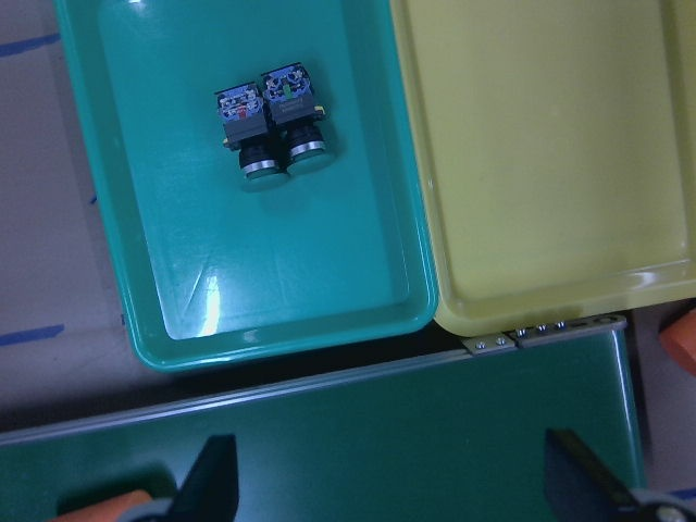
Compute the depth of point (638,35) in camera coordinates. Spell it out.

forty centimetres

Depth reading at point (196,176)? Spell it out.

forty-one centimetres

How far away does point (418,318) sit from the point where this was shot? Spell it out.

forty centimetres

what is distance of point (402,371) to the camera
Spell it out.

thirty-six centimetres

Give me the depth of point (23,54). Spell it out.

forty-one centimetres

